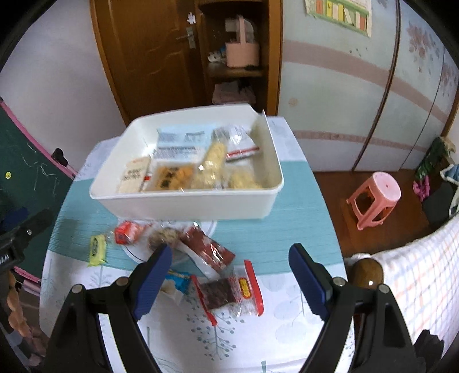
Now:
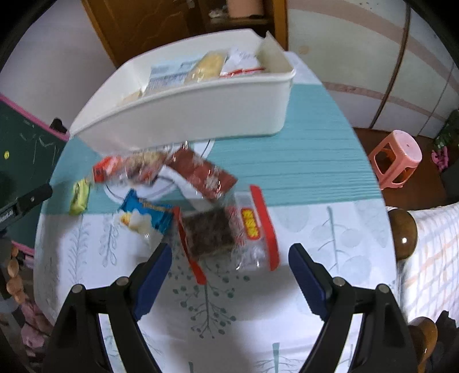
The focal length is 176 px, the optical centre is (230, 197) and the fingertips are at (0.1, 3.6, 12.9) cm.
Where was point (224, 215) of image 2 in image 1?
[228, 283]
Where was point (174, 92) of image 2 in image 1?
[188, 195]
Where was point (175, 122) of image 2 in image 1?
[188, 210]
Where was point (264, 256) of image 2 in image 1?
[254, 308]
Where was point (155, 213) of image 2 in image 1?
[177, 279]
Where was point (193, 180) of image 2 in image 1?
[203, 255]
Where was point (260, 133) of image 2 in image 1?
[253, 218]
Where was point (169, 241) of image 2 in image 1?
[187, 297]
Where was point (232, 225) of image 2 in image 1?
[233, 289]
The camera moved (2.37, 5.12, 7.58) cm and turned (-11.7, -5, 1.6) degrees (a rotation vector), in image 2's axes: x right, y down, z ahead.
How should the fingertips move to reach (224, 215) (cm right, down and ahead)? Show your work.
Same point in image 1: (228, 283)
Lens distortion: too large to triangulate
Estimated depth ≈ 15.0 cm
Right of the camera = (x - centre x) * depth / focal length = (224 - 230) * 15.0 / 176 = -0.5 cm
Down from the camera = (y - centre y) * depth / focal length = (215 - 197) * 15.0 / 176 = 1.5 cm
From the fingertips = (right, down, depth) - fingertips = (-0.5, 1.5, 15.0) - (0.1, 3.6, 12.9) = (-0.6, -2.1, 2.1) cm
Between the fingers? no
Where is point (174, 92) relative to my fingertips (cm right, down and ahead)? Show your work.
Same point in image 1: (188, 195)
Lens distortion: too large to triangulate
Estimated depth ≈ 13.6 cm
Right of the camera ≈ -5.1 cm
Down from the camera ≈ -9.7 cm
From the fingertips = (right, down, depth) - fingertips = (-5.1, -9.7, 13.6) - (0.1, 3.6, 12.9) = (-5.2, -13.3, 0.7) cm
Between the fingers? no
